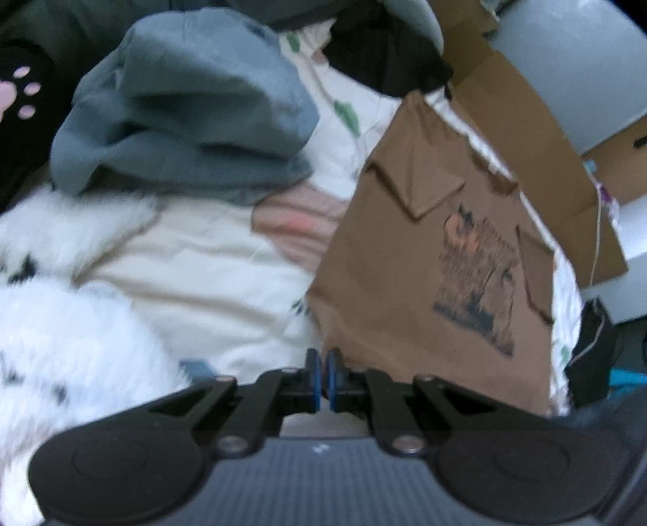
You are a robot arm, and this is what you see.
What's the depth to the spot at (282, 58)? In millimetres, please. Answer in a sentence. The estimated depth of the spot at (282, 58) from the camera is 304 mm.
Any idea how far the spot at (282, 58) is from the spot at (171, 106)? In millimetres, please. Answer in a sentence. The distance separating the spot at (282, 58) and the spot at (171, 106) is roughly 190 mm.
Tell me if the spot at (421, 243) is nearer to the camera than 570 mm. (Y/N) Y
